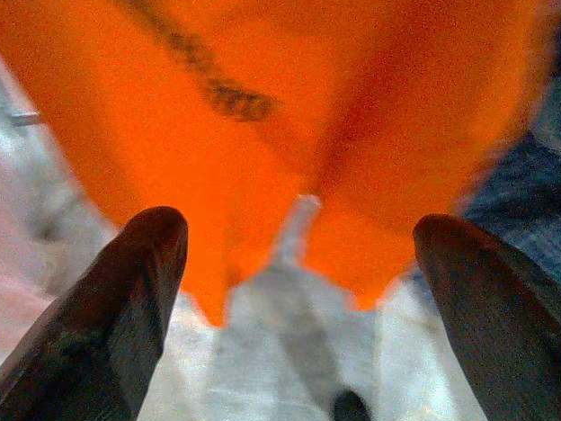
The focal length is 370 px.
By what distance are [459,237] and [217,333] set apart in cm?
64.1

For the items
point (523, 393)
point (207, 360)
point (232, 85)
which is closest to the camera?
point (523, 393)

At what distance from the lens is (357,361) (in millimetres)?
685

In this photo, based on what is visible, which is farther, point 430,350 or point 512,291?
point 430,350

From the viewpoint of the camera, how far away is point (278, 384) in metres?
0.649

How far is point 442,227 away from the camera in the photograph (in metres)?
0.091

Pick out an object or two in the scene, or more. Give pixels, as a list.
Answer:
- orange cloth (287, 111)

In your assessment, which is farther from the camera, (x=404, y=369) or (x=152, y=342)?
(x=404, y=369)

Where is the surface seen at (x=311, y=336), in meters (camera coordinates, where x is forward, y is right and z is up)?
(0.689, 0.059, -0.240)

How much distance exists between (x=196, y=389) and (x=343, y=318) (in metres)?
0.299

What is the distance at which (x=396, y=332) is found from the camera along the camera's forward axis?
720mm

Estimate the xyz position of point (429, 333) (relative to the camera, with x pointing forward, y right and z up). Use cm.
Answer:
(73.1, 30.1, -24.9)

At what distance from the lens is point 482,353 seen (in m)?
0.073

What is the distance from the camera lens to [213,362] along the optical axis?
2.123 ft

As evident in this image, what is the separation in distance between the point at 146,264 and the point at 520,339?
68 millimetres

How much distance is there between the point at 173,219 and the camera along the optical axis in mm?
91

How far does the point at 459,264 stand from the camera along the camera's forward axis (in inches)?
3.16
